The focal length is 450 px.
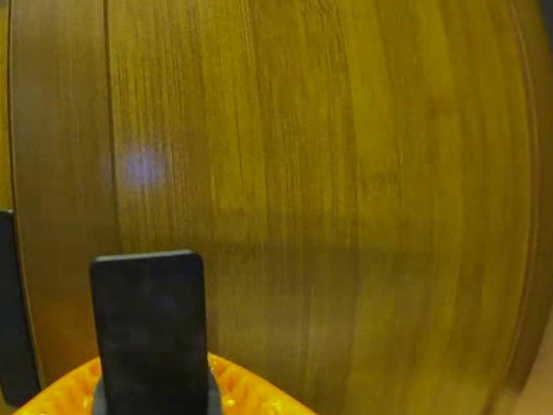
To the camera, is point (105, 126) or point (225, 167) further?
point (225, 167)

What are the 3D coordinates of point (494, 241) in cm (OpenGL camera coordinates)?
(13.4, -2.7, -24.6)

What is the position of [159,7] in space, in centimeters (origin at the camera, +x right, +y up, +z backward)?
(-4.7, 9.7, -16.6)

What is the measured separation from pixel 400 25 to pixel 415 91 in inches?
1.54

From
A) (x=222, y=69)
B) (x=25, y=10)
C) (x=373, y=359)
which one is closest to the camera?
(x=25, y=10)

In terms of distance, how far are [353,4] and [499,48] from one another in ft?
0.343

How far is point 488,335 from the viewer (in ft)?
0.854

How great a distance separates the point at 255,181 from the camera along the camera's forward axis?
194 millimetres

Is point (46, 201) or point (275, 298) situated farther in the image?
point (275, 298)

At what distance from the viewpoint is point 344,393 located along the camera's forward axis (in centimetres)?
23.4

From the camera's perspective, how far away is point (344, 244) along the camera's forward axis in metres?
0.214

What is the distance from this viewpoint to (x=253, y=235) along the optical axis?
19.8 centimetres

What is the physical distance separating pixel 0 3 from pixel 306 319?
0.943 ft

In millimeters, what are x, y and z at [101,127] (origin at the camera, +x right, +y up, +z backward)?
(-68, 35, -160)

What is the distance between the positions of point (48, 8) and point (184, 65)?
0.064 meters

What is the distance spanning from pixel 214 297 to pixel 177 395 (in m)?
0.087

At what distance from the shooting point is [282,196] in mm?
199

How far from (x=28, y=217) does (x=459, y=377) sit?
27.8 cm

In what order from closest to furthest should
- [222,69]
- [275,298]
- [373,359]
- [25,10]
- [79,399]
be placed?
[79,399], [25,10], [222,69], [275,298], [373,359]

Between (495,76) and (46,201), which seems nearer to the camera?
(46,201)

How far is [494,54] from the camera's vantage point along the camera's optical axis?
22.8 centimetres

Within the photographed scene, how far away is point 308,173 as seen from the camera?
0.202 metres

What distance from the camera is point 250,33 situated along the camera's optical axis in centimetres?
18.2
